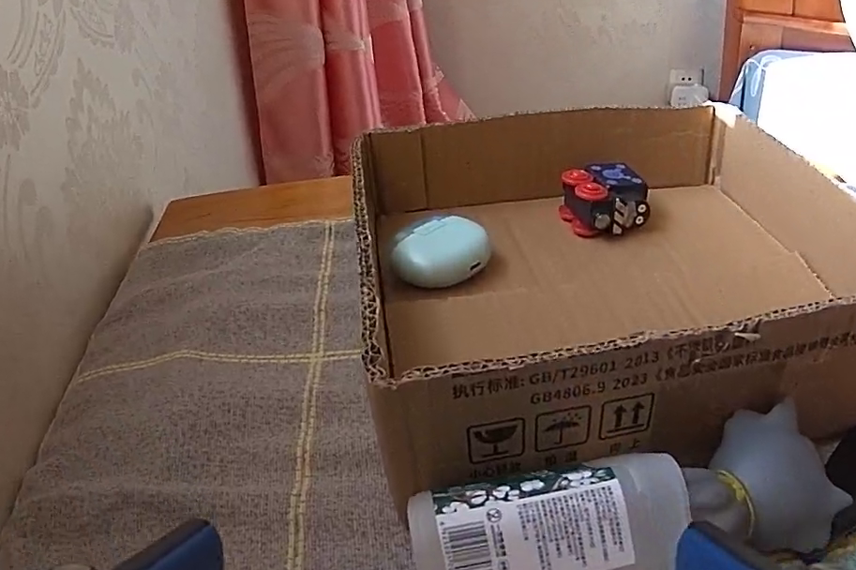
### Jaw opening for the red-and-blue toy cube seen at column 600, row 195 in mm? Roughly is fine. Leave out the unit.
52

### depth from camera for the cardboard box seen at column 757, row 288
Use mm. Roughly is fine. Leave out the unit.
357

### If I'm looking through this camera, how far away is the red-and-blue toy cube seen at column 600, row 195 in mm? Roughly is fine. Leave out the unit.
397

